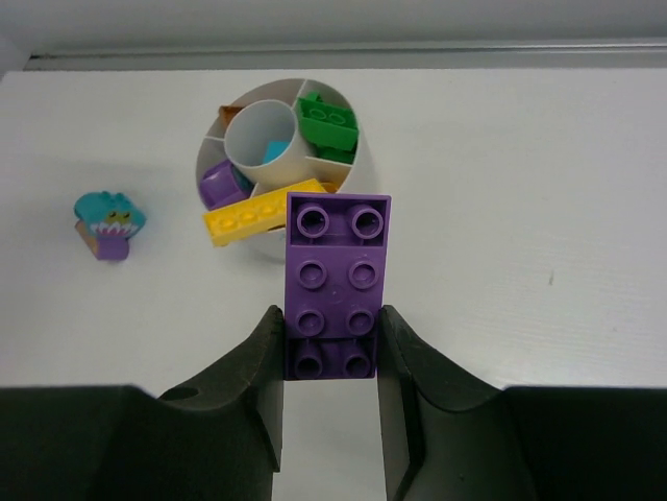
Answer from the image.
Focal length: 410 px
the long purple lego located at 337,266 → the point at 87,376 length: 41.3 cm.
the point at 263,287 → the dish located at 200,166 length: 12.8 cm.
the point at 329,301 → the point at 525,258 length: 26.6 cm.
the point at 581,172 → the point at 21,193 length: 67.6 cm.
closer one (the long purple lego located at 337,266, the dish located at 200,166): The long purple lego.
the point at 87,376 camera distance: 42.6 cm.
